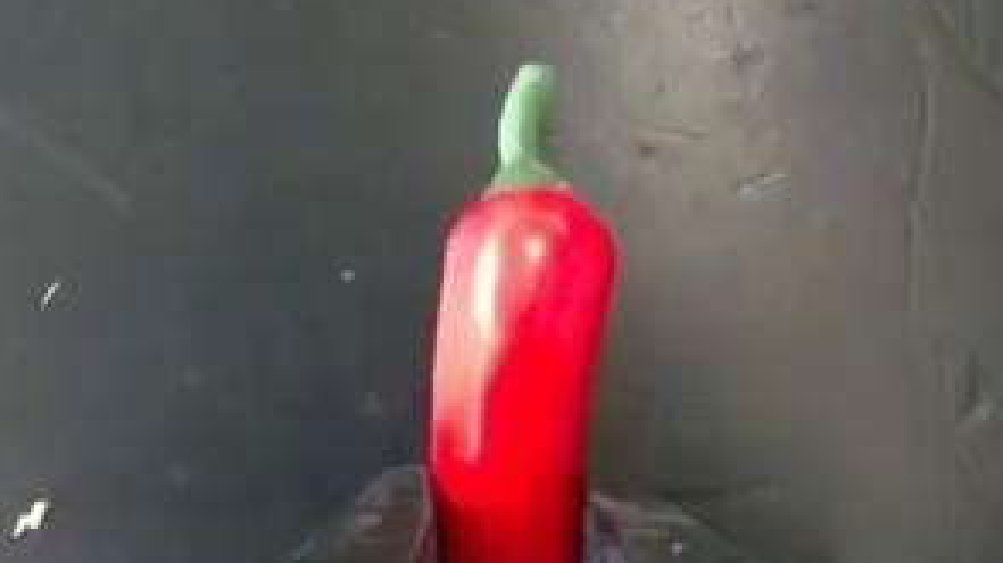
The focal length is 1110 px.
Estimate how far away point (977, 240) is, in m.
0.102
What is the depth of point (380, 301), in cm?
10.9
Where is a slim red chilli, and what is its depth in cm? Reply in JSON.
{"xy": [510, 359], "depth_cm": 8.9}
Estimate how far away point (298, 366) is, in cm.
11.0
